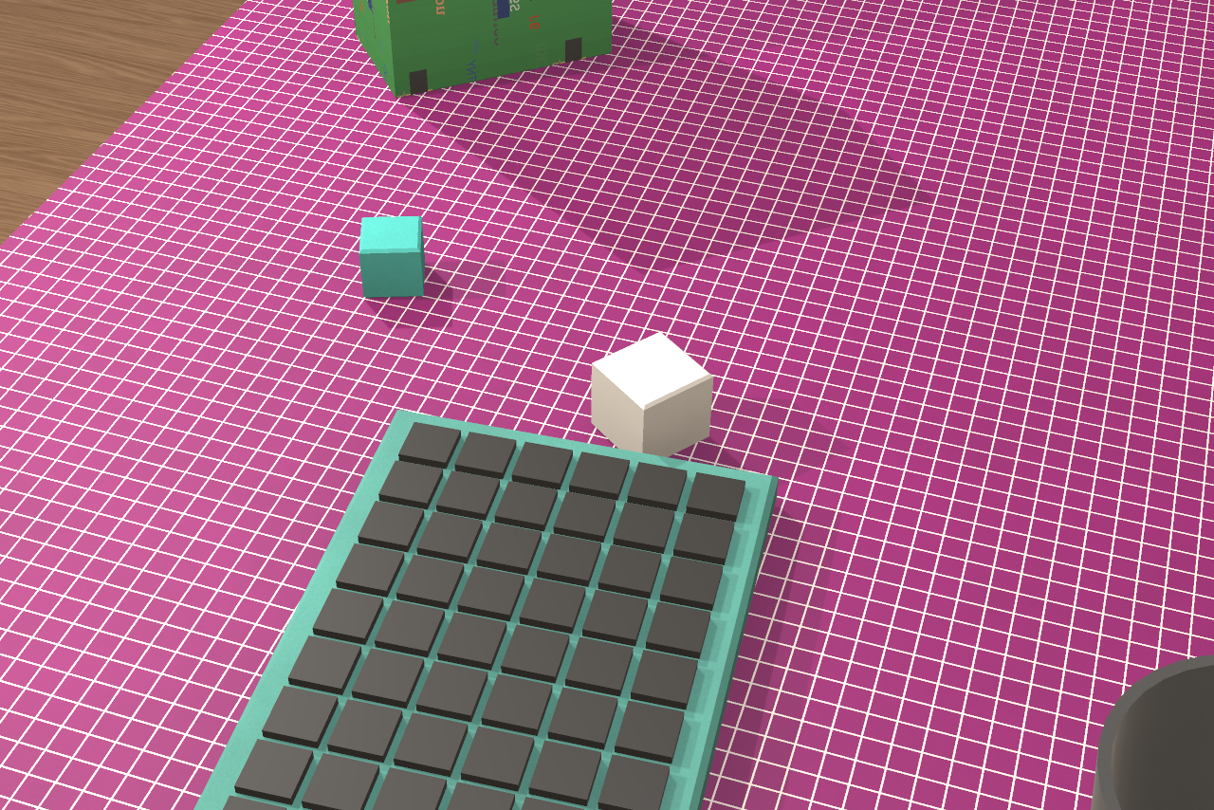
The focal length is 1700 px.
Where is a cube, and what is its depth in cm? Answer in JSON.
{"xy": [652, 397], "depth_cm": 55.2}
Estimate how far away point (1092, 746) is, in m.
0.48
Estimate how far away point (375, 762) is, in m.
0.46
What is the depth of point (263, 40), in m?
0.78
